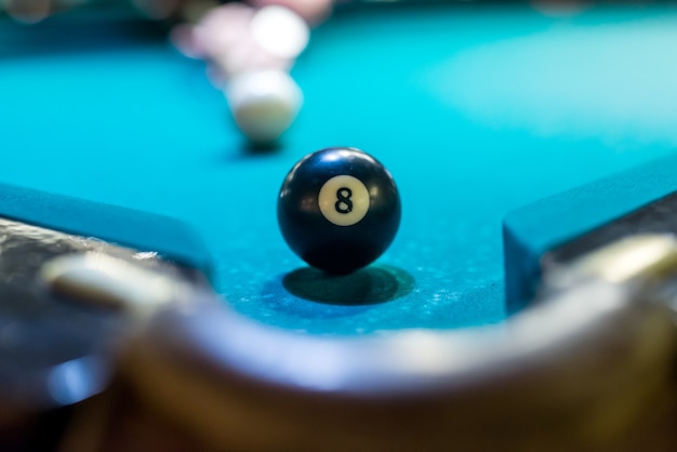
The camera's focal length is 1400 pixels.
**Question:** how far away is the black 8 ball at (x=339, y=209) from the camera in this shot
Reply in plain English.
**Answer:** In camera coordinates, the black 8 ball at (x=339, y=209) has a depth of 624 mm.

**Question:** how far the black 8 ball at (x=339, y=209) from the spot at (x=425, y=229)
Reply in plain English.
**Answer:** The spot at (x=425, y=229) lies at a distance from the black 8 ball at (x=339, y=209) of about 101 mm.

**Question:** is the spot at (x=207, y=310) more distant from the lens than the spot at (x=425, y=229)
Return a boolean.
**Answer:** False

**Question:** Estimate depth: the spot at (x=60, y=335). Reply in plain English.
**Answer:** The depth of the spot at (x=60, y=335) is 480 mm.

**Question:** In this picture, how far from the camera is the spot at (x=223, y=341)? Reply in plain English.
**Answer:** The depth of the spot at (x=223, y=341) is 447 mm.

